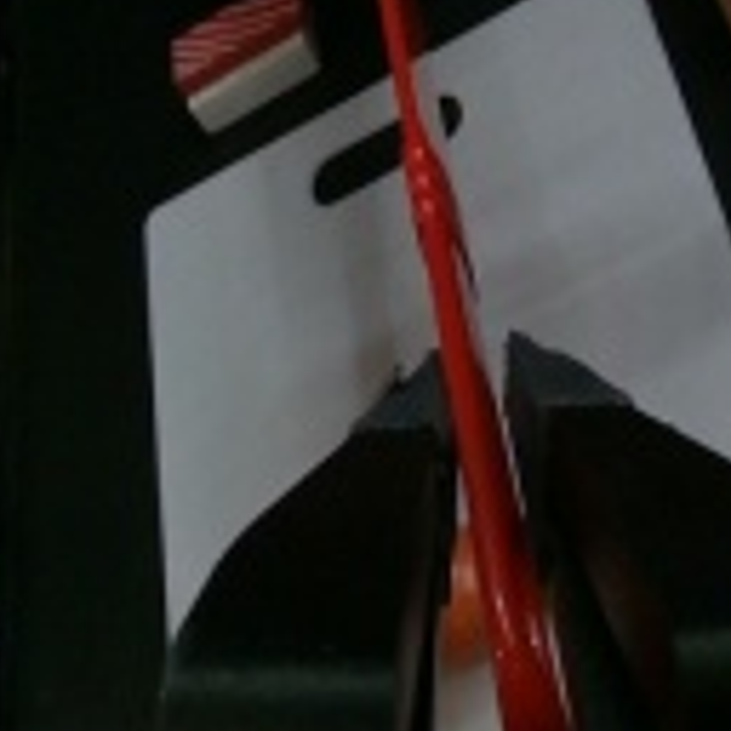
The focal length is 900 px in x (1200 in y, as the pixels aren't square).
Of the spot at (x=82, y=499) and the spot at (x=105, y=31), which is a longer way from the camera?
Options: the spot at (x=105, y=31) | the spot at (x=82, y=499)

the spot at (x=105, y=31)

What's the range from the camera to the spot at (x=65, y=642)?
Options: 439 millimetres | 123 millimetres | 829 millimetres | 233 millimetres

439 millimetres

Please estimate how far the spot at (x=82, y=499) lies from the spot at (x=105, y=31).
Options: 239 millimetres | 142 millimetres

239 millimetres

